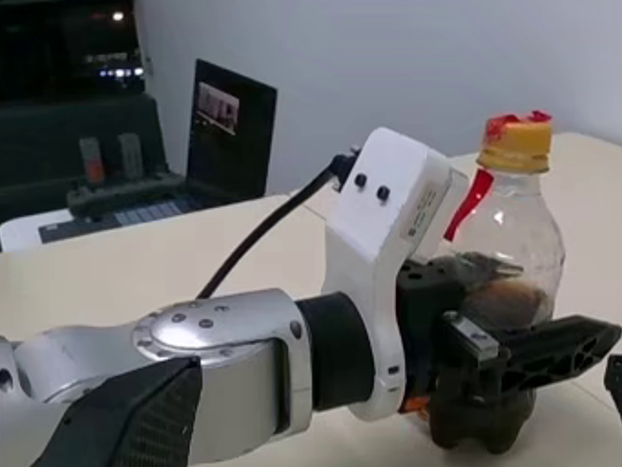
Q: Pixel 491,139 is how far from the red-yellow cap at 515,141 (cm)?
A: 1.3
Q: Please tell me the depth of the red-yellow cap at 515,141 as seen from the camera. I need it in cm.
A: 31.2
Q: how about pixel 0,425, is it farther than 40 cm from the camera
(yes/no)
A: No.
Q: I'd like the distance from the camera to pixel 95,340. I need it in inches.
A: 9.7
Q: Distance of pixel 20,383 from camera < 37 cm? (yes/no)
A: Yes.
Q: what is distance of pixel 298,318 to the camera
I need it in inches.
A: 10.4
